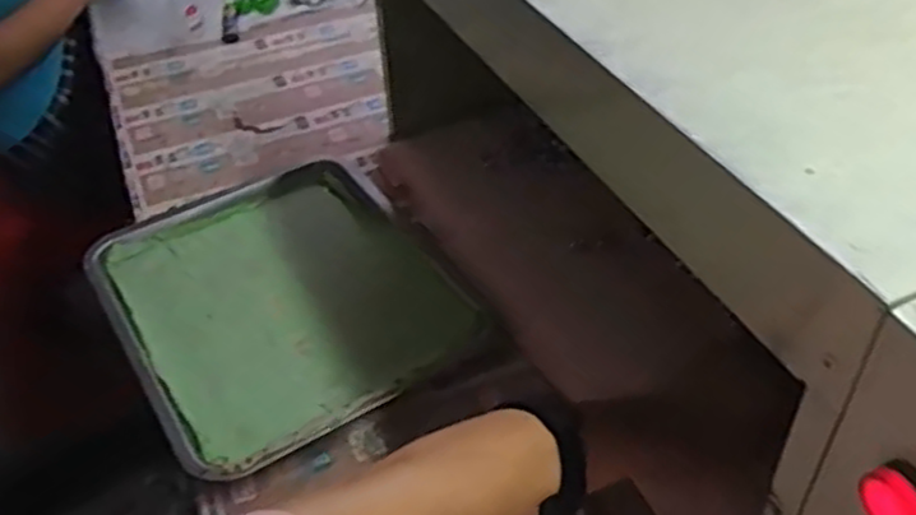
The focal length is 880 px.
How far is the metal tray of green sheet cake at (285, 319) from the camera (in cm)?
75.6
